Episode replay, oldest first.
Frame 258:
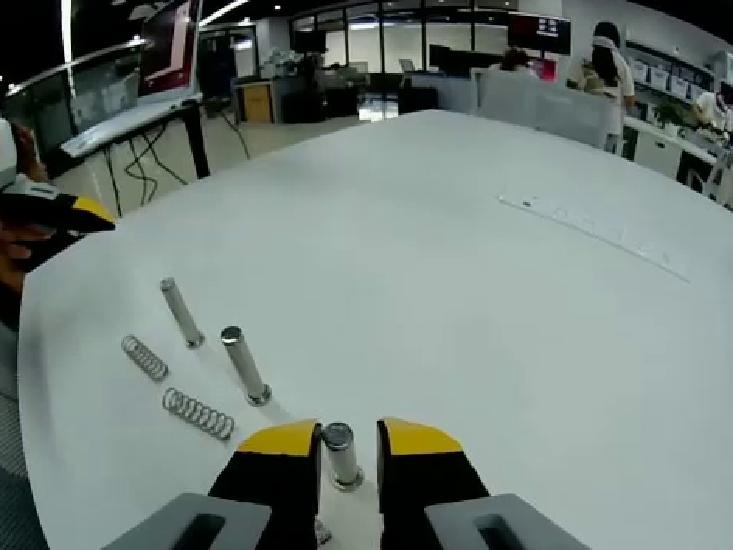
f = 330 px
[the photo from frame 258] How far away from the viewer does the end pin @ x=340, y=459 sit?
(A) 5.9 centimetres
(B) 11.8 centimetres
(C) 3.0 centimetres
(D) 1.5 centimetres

(B)

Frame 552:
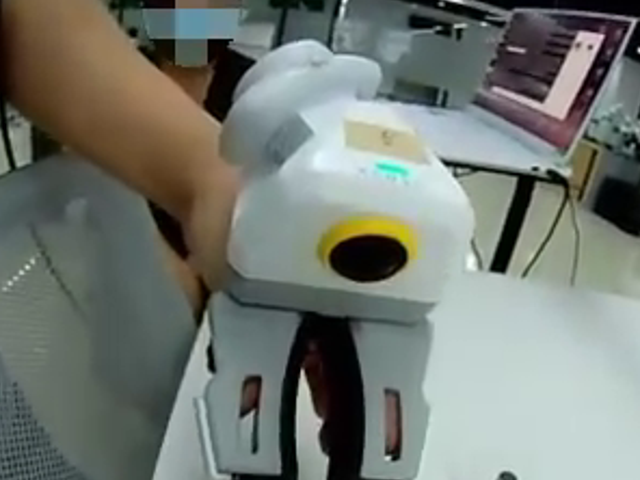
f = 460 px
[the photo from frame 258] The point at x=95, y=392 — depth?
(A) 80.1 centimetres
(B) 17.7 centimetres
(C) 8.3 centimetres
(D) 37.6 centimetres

(B)

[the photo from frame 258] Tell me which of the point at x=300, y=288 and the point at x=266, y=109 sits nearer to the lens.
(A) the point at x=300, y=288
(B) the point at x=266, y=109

(A)

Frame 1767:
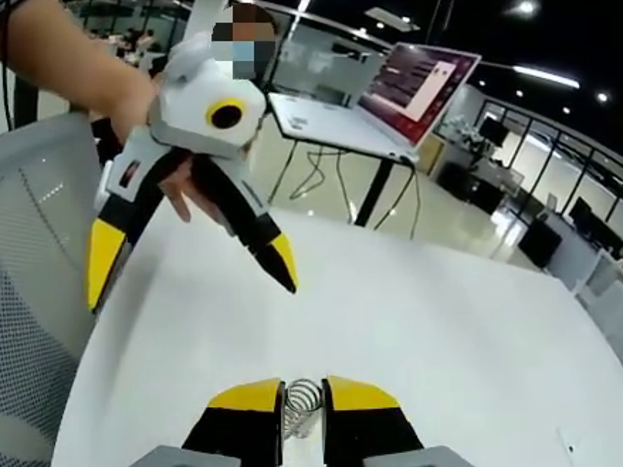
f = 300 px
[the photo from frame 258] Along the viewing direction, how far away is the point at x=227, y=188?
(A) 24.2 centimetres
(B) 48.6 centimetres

(B)

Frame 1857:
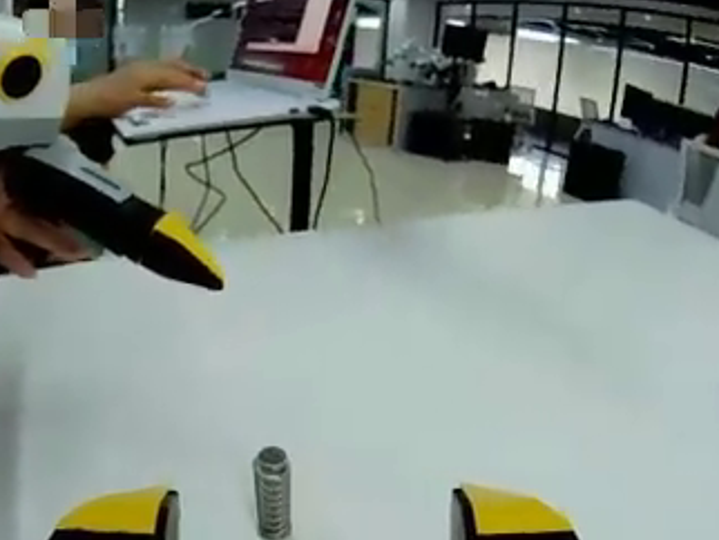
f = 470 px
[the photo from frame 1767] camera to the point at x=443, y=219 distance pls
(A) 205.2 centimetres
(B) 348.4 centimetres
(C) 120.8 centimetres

(B)

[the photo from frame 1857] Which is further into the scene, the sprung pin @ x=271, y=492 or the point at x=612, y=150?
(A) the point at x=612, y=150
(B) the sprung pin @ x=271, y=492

(A)

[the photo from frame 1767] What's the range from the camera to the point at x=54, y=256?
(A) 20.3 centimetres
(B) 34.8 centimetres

(A)

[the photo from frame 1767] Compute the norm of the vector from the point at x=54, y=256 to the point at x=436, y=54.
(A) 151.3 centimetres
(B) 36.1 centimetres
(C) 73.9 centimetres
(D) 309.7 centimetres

(C)

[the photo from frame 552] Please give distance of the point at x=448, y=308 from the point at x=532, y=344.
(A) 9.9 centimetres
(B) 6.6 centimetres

(A)

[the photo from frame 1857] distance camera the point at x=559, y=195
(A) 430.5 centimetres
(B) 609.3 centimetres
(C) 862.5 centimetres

(A)

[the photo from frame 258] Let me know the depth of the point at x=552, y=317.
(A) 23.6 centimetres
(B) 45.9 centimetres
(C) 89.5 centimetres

(A)

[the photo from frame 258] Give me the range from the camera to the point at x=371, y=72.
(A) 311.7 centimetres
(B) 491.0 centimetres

(B)

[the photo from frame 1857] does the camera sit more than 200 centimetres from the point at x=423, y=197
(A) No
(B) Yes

(B)

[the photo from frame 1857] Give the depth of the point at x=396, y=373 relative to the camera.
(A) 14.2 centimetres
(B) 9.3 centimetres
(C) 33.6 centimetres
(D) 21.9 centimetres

(C)

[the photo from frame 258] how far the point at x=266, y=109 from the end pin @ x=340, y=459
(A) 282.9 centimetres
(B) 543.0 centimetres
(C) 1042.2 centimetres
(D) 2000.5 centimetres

(B)

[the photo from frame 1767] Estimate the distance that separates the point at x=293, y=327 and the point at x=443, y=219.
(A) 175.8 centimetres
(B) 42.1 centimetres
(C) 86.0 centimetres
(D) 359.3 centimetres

(D)

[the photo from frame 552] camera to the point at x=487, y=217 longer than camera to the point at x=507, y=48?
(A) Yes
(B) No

(A)

